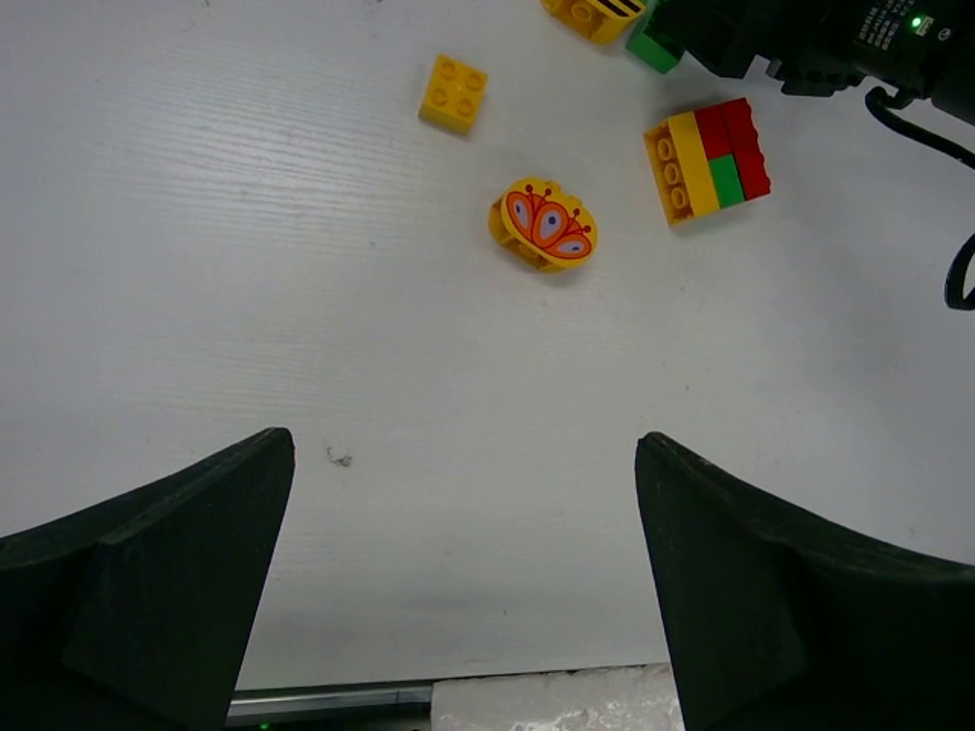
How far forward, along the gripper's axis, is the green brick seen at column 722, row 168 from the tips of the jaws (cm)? Still 25.6 centimeters.
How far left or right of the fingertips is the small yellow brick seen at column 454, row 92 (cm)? 1.1 centimeters left to line up with the small yellow brick seen at column 454, row 92.
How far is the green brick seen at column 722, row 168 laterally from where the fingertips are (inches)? 6.2 inches right, roughly.
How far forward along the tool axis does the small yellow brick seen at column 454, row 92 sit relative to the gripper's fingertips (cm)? 26.0 centimeters ahead.
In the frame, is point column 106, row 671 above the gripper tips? Nope.
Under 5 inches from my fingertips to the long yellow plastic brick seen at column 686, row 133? nope
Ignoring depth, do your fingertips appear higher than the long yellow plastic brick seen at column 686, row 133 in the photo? Nope.
